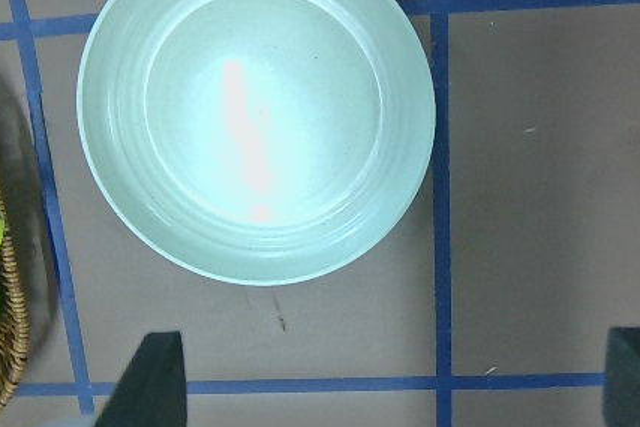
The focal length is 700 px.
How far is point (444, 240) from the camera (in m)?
0.422
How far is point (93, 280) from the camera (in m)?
0.441
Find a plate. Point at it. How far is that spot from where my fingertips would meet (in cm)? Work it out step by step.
Where the fingertips would meet: at (393, 346), depth: about 15.9 cm
Plate: at (257, 92), depth: about 39.5 cm
Forward = object depth - fingertip depth = 39.5 - 15.9 = 23.6 cm
Right of the fingertips: about -6.0 cm
Down from the fingertips: about -8.6 cm
Straight-line distance = sqrt(forward^2 + right^2 + down^2) = sqrt(23.6^2 + (-6.0)^2 + (-8.6)^2) = 25.8 cm
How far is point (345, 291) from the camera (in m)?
0.434
